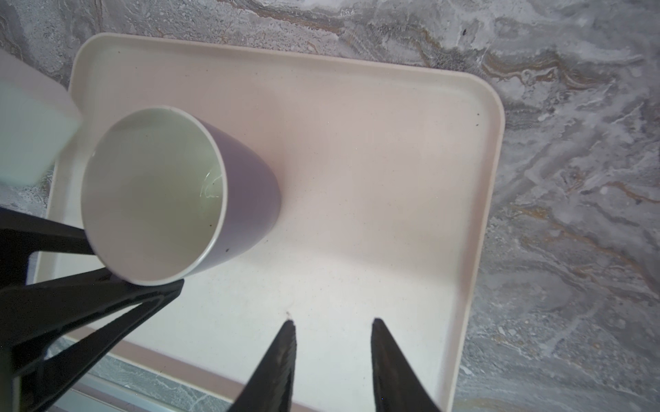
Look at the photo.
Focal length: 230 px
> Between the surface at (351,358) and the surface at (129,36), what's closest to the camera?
surface at (351,358)
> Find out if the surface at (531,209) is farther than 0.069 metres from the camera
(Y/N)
Y
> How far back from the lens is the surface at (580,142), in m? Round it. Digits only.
0.17
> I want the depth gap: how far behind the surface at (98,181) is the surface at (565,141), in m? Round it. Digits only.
0.04
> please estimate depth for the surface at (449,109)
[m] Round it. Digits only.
0.18
